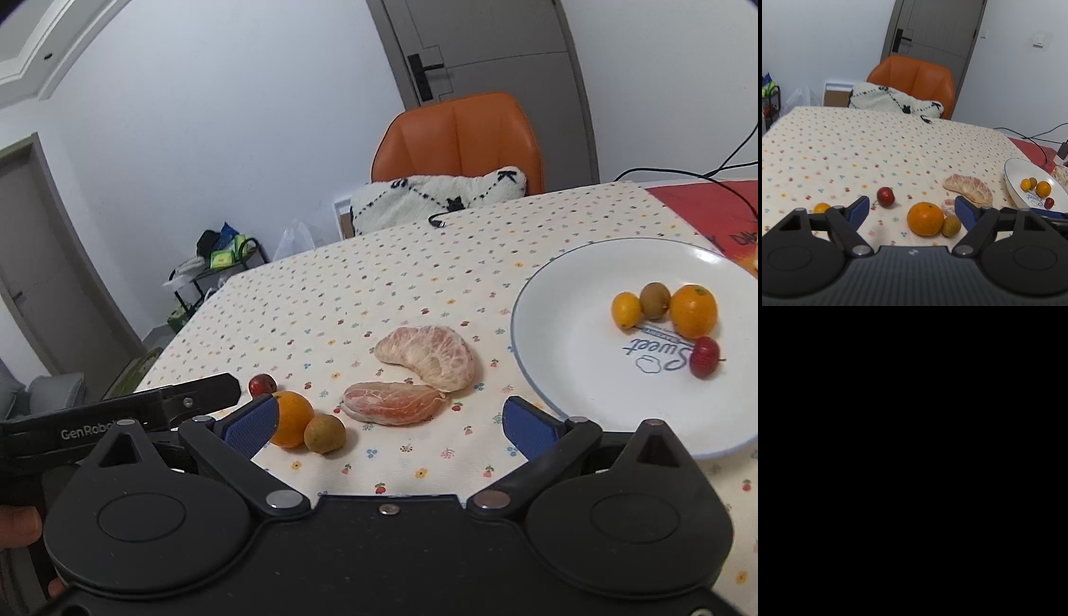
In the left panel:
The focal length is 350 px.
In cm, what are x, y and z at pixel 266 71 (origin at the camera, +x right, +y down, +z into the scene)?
(-61.2, -120.8, 139.4)

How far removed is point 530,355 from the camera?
0.656ft

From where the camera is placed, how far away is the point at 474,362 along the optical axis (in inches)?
10.03

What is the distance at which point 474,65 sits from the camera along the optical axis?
1.304 m

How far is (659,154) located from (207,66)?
212.5 centimetres

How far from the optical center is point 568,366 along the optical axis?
21.1cm

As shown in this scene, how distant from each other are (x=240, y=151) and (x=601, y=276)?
1904mm

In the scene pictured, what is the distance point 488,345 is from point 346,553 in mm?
235

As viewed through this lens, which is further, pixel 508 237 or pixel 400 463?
pixel 508 237

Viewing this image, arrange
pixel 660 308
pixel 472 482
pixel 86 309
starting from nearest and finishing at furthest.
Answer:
1. pixel 472 482
2. pixel 660 308
3. pixel 86 309

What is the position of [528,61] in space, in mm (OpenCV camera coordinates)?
(649, -1173, 1250)

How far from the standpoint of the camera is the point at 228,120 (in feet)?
5.062

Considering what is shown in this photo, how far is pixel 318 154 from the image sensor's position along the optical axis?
1645 mm

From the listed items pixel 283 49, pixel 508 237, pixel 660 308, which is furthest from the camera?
pixel 283 49

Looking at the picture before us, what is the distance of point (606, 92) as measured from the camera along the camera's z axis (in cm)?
107.6

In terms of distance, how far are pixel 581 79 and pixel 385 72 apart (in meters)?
0.951

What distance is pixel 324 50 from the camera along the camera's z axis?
1.327 m

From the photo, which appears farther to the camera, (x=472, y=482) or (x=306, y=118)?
(x=306, y=118)

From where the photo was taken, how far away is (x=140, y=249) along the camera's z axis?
2063 mm

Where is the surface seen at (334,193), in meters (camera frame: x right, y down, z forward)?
(-0.286, -0.620, 1.762)

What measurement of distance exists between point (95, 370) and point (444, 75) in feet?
9.601

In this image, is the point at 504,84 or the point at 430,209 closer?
the point at 430,209

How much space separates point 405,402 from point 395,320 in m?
0.123
